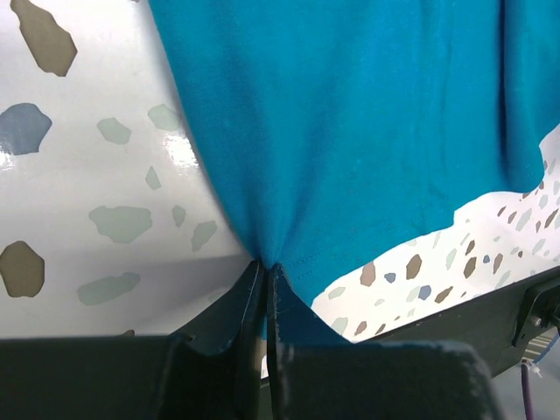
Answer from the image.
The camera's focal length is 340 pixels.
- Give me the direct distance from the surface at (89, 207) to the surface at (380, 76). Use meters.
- approx. 0.13 meters
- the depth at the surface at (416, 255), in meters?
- approx. 0.22 meters
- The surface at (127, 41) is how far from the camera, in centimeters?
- approx. 10 centimeters
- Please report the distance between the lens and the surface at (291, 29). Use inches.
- approx. 5 inches
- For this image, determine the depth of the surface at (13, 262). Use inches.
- approx. 4 inches
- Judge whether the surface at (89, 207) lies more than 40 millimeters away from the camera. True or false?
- true
